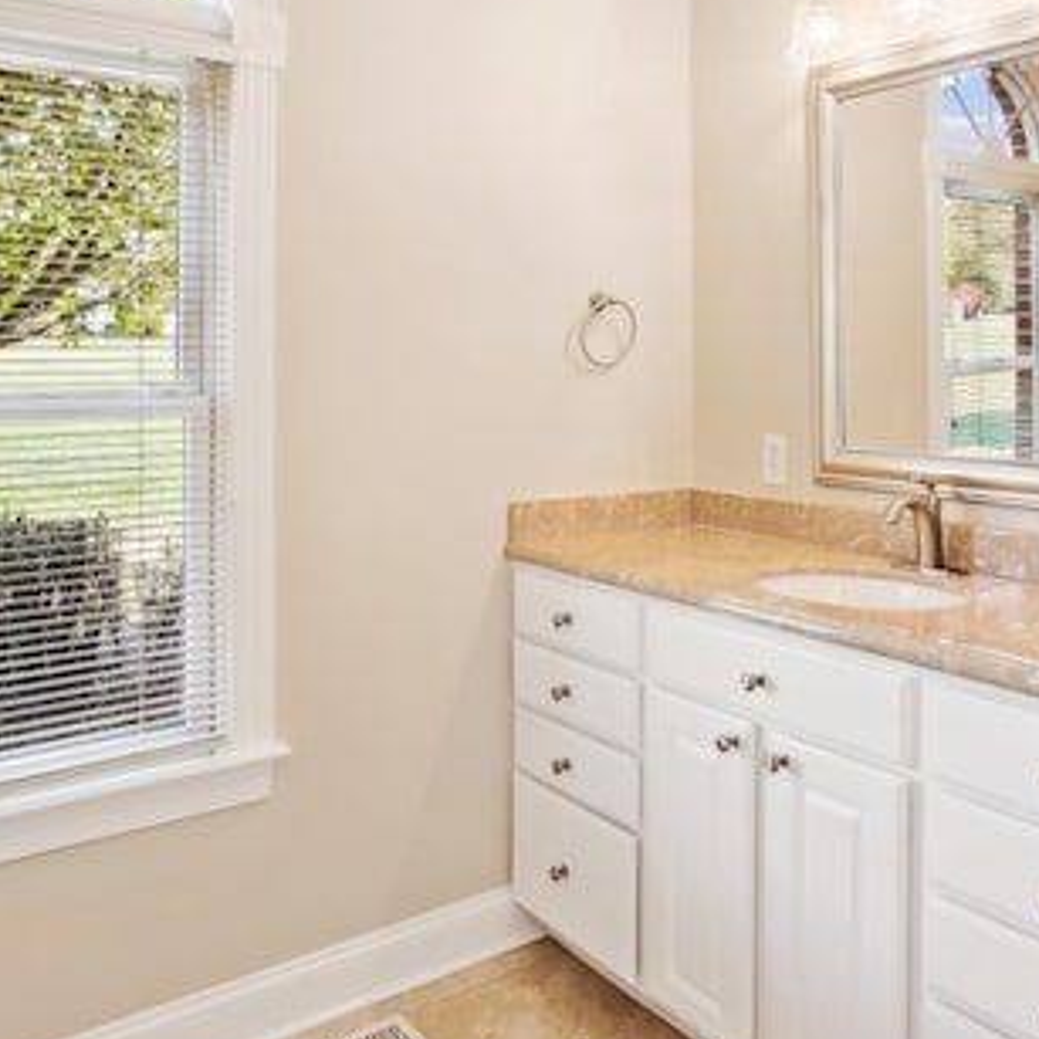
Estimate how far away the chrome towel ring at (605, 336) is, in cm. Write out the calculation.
Edge pixels: (602, 291), (602, 372)
Actual size: about 19.7 cm
Size in the image = 372 - 291 = 81 px
Focal length: about 1070 px
Depth = focal length * actual size / size in the image = 1070 * 19.7 / 81 = 260.2 cm
